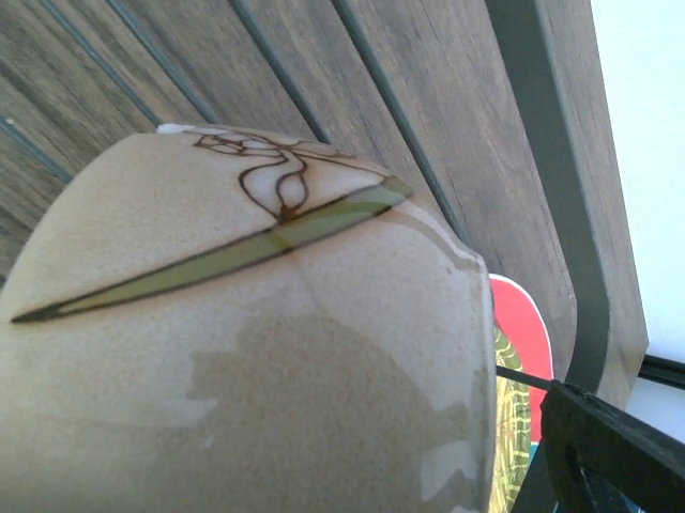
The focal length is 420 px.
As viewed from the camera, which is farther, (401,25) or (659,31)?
(659,31)

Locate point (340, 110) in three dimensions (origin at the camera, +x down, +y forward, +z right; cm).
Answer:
(-6.9, 19.7, 0.0)

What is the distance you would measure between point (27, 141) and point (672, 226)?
0.593 meters

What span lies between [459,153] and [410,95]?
5.6 centimetres

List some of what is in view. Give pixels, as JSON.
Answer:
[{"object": "small cream bowl", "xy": [247, 353]}]

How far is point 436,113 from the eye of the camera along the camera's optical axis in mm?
243

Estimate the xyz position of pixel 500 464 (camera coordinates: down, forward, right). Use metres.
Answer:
(0.127, 0.253, 0.098)

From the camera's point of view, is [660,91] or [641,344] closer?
[660,91]

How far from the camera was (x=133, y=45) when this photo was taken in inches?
5.38

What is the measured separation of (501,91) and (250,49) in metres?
0.194

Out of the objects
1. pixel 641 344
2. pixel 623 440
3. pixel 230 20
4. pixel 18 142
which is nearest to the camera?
pixel 623 440

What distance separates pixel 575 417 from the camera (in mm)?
81

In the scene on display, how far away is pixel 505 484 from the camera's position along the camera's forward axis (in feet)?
0.837

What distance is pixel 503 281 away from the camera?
0.765 feet

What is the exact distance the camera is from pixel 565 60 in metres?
0.348

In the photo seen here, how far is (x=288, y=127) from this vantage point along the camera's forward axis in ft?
0.588

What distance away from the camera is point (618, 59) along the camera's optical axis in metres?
0.389

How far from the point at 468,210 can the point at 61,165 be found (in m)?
0.225
